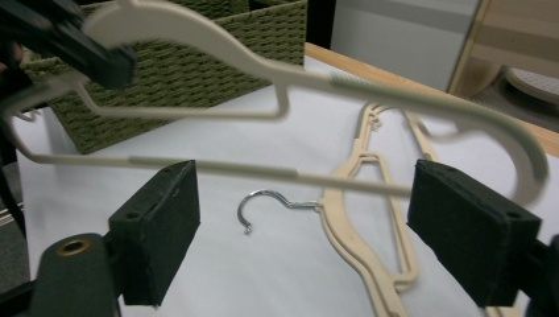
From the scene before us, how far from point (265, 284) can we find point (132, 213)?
0.185m

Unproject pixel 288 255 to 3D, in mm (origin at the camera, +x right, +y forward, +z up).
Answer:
(8, 246, -83)

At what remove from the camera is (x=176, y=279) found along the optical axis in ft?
0.765

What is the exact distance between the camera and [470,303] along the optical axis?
20.9cm

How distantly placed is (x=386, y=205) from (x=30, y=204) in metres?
0.373

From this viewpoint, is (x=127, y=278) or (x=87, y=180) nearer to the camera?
(x=127, y=278)

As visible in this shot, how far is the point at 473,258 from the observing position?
0.238ft

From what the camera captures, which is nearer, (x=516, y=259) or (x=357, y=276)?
(x=516, y=259)

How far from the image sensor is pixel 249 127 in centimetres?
39.6

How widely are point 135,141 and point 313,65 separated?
0.342 m

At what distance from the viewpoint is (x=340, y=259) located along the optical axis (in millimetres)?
240

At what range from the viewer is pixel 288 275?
0.232 m

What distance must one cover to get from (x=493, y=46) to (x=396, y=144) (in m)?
1.236

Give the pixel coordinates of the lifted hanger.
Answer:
(368,90)

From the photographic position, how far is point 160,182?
7.9 centimetres

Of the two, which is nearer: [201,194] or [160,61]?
[201,194]

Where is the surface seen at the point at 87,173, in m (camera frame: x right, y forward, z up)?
(-0.227, 0.338, -0.018)

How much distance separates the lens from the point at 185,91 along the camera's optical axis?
402 mm
